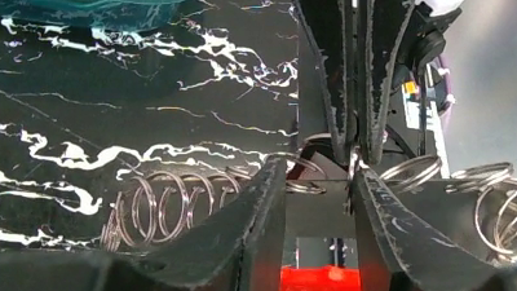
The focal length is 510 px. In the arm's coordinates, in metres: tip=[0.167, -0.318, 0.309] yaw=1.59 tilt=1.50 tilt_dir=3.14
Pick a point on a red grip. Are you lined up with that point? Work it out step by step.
Red grip: at (331, 289)
Spot straight below the gripper: (313, 192)
Offset right in the picture ≈ 0.026 m
Offset up in the picture ≈ -0.010 m
Picture right, in the arm's axes = (cos(yaw), sin(yaw)) = (cos(1.59), sin(1.59)) = (-0.019, 1.000)
Picture up, in the arm's axes = (-sin(yaw), cos(yaw)) = (-1.000, -0.019)
Move = offset right × picture right + offset up × picture up = 0.026 × (-0.019, 1.000) + (-0.010) × (-1.000, -0.019) = (0.010, 0.026) m
New position = tip + move = (0.167, -0.318) + (0.010, 0.026) = (0.177, -0.292) m
Length of the move = √(0.010² + 0.026²) = 0.028 m
Lined up (within 0.02 m)? 0.028 ≥ 0.02, so no
